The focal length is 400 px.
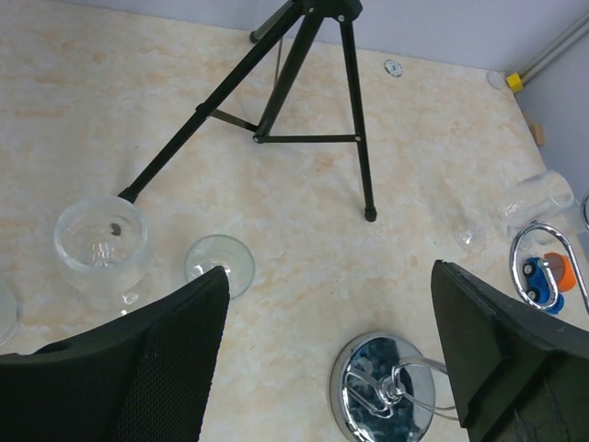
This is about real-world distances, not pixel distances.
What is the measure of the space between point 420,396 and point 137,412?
0.501m

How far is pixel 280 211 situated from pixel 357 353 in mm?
215

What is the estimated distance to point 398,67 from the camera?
0.769 m

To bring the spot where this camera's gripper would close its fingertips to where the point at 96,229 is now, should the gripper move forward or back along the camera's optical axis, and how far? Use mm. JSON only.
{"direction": "forward", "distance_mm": 164}

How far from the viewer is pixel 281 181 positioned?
580mm

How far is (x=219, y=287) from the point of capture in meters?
0.138

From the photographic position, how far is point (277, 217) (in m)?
0.556

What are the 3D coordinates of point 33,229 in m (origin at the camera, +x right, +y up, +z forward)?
(-0.279, -0.009, 0.455)

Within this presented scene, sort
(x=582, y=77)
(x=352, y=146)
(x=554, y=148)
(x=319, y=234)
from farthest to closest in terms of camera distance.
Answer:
(x=554, y=148) → (x=582, y=77) → (x=352, y=146) → (x=319, y=234)

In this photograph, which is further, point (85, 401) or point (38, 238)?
point (38, 238)

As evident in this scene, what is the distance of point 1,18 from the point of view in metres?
0.540

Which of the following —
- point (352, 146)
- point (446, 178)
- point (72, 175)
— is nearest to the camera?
point (72, 175)

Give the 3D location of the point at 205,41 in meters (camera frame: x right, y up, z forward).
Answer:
(-0.137, 0.279, 0.634)

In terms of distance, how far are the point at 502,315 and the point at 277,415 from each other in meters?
0.424

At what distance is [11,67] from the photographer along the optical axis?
51.9 centimetres

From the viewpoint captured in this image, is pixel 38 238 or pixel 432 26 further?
pixel 432 26

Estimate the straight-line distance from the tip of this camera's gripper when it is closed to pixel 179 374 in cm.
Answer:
6.7

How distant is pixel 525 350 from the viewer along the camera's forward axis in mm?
75

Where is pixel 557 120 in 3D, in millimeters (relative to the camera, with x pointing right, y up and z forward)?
(606, 233, 855)

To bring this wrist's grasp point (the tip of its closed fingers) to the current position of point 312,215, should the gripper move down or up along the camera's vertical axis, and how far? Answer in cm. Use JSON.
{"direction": "up", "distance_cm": 2.8}

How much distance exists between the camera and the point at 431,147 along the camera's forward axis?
715mm

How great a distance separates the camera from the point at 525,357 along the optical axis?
2.97 inches

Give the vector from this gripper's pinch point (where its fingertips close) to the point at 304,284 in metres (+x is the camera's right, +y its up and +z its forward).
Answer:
(-0.002, -0.065, 0.381)

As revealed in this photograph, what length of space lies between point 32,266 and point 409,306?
46.4 centimetres

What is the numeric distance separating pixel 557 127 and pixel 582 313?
433 millimetres

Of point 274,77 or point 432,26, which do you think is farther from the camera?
point 432,26

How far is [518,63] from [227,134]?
729 millimetres
